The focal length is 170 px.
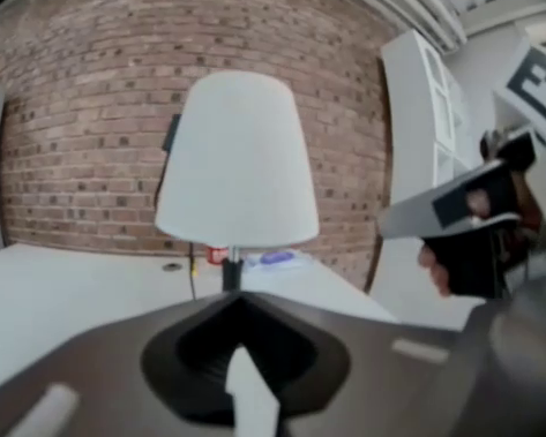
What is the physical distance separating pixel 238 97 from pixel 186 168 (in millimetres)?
87

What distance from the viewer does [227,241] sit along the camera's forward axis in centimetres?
14.6

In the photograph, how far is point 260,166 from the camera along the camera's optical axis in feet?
0.498

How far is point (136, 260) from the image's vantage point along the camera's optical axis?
0.429 m

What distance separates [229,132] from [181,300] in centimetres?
34.6

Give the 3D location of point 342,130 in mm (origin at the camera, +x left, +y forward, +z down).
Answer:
(-350, 788, -417)

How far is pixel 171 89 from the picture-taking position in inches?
19.02

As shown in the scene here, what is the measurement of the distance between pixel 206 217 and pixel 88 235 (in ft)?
2.504

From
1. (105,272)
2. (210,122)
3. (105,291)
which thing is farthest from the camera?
(105,272)

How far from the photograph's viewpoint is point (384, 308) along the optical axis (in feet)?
3.014

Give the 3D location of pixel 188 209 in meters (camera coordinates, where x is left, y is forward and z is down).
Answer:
(0.077, 0.148, -0.008)

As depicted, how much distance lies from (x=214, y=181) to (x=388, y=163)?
1132 millimetres

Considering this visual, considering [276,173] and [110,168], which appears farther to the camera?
[110,168]

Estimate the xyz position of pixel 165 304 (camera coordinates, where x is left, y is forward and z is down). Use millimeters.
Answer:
(210, 293, 183)

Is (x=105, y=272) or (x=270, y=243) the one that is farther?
(x=105, y=272)

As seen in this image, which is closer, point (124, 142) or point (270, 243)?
point (270, 243)

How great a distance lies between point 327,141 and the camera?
0.768 meters

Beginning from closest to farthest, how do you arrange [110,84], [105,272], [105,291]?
[105,291], [105,272], [110,84]

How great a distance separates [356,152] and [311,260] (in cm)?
61.3

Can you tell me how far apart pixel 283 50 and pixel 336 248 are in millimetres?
999

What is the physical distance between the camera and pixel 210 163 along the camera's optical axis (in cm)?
14.3

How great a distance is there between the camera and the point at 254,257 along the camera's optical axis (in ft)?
1.782

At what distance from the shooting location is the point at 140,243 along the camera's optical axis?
1.846 ft
